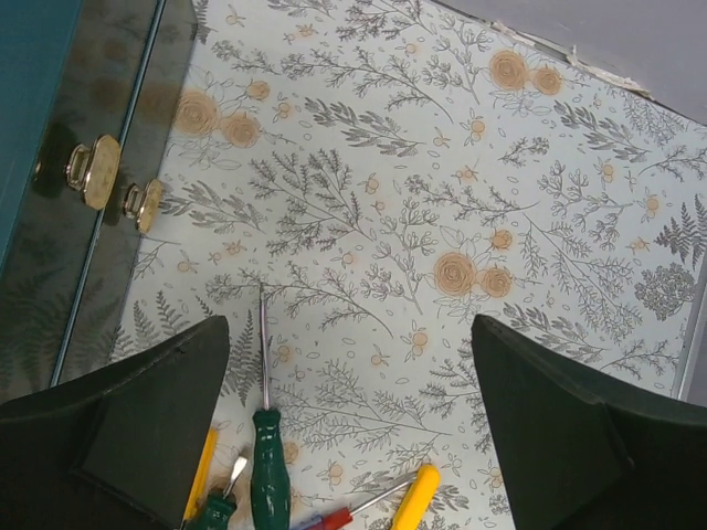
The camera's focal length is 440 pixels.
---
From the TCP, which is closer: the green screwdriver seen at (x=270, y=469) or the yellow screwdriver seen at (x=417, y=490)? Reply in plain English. It's the green screwdriver that's closer.
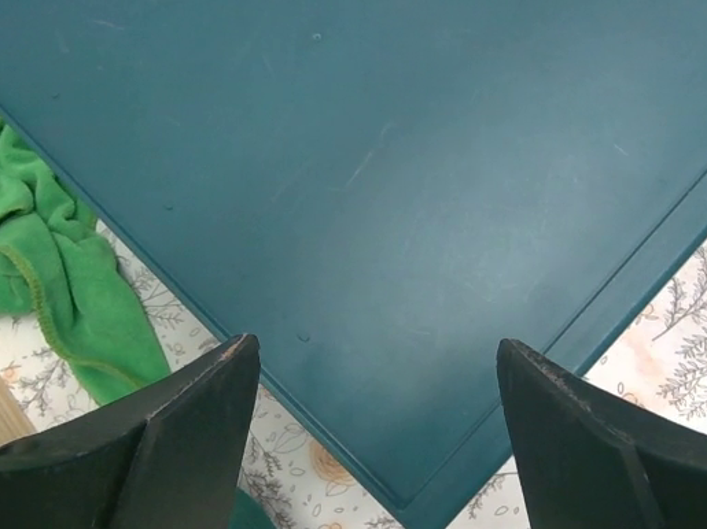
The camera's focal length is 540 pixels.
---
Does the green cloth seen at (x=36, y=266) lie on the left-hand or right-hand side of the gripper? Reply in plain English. Left for the green cloth seen at (x=36, y=266).
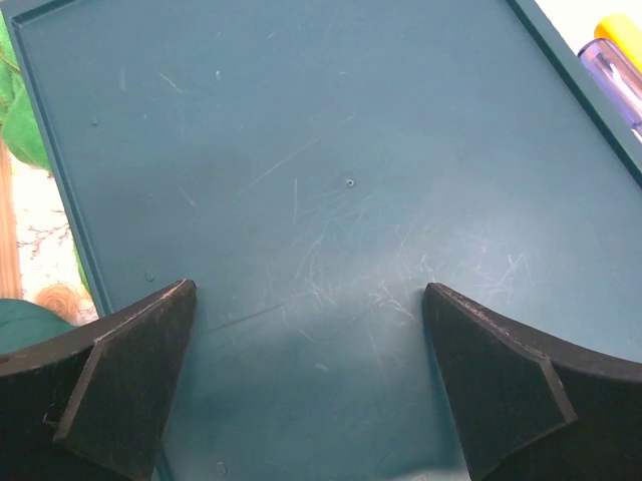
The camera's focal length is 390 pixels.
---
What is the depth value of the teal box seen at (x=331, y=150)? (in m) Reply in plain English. Close to 0.171 meters.
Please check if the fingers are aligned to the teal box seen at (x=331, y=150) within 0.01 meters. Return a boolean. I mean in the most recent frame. false
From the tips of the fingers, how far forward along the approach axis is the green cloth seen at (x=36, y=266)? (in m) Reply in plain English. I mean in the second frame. The green cloth seen at (x=36, y=266) is 0.147 meters ahead.
